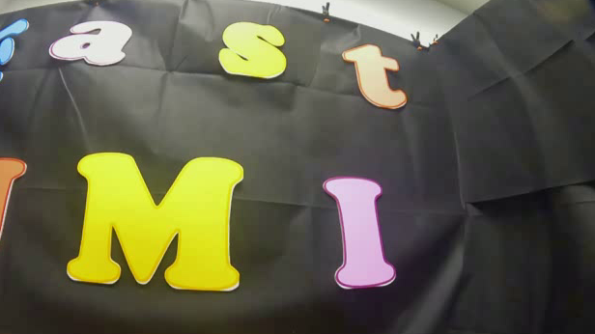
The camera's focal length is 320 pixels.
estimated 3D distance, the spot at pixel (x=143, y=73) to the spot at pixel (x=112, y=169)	33.1 centimetres
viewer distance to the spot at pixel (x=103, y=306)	45.8 centimetres
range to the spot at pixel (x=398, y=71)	99.8 centimetres
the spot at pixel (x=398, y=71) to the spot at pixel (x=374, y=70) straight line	10.6 centimetres
